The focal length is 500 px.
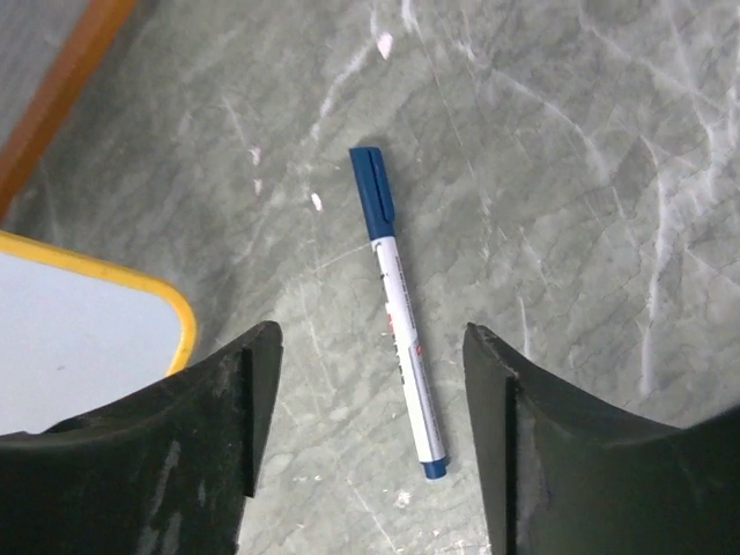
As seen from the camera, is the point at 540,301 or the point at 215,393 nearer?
the point at 215,393

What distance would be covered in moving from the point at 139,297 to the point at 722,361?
0.220 meters

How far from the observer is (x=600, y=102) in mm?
189

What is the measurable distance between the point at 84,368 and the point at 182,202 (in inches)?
3.62

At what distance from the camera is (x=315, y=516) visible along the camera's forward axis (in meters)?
0.226

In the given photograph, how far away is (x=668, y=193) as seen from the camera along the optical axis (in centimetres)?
18.1

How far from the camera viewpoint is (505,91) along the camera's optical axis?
0.662 feet

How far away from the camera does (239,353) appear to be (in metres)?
0.126

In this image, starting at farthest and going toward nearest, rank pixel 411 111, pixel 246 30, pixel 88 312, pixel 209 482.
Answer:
pixel 246 30 → pixel 411 111 → pixel 88 312 → pixel 209 482

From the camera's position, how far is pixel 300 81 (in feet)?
0.765

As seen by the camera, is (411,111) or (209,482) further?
(411,111)

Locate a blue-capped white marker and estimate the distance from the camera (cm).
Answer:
(399, 312), 21.0 cm

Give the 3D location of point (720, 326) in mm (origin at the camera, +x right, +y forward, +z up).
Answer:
(127, 174, -18)

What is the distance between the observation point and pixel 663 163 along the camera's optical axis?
0.182 m

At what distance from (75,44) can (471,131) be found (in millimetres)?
200

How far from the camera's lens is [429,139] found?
8.34 inches

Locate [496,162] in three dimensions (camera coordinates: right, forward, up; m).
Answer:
(0.052, 0.202, 0.047)

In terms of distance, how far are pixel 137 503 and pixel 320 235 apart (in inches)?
6.36
